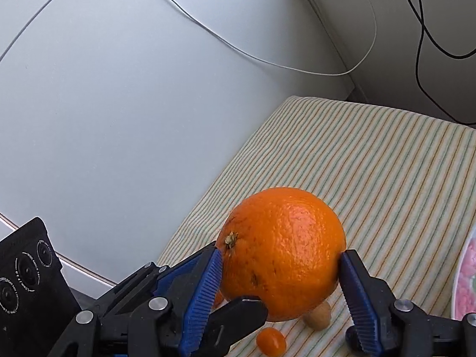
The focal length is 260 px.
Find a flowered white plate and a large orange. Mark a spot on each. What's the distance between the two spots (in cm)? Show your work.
Flowered white plate: at (474, 259), depth ≈ 12.8 cm
Large orange: at (282, 251), depth ≈ 9.9 cm
Difference in the image plane ≈ 12.8 cm
Depth difference = 12.8 - 9.9 = 2.9 cm
Straight-line distance = √(difference in the image plane² + depth difference²) = √(12.8² + 2.9²) = 13.1 cm
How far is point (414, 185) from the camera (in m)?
0.214
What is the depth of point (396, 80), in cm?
43.6
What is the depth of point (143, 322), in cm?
6.2
